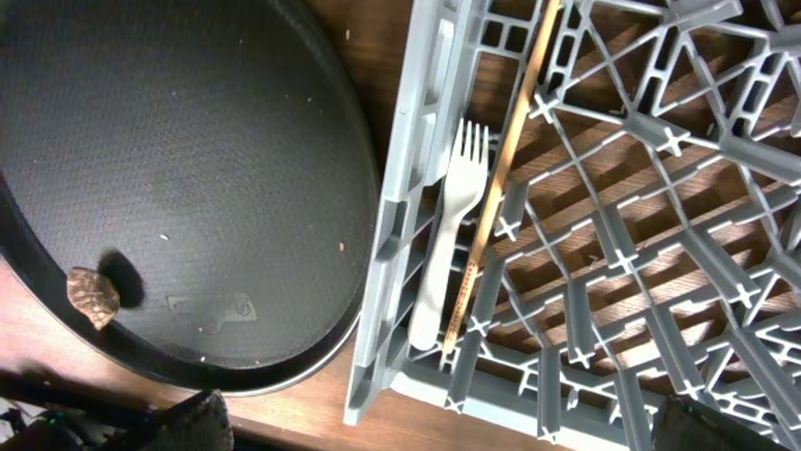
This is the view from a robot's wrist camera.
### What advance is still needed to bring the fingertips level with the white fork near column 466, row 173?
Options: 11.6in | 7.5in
7.5in

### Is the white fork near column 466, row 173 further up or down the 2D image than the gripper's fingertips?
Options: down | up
up

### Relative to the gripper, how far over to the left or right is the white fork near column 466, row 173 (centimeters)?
1.3cm to the right.

